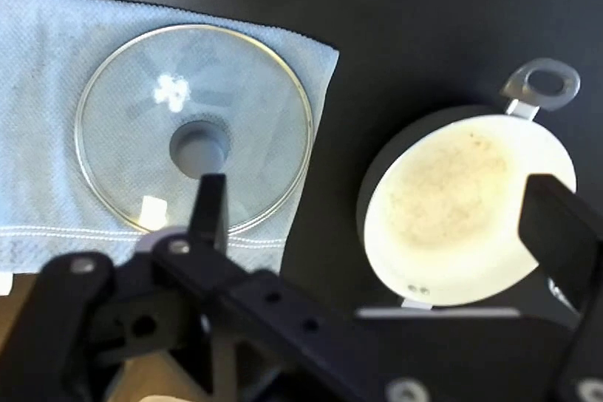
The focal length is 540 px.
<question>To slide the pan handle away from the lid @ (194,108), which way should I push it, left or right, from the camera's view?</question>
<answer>Right</answer>
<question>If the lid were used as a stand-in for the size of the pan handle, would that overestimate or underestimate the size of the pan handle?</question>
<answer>Overestimate</answer>
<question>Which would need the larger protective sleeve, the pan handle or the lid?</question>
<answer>The lid</answer>
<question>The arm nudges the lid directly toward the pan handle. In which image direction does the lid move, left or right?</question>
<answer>Right</answer>
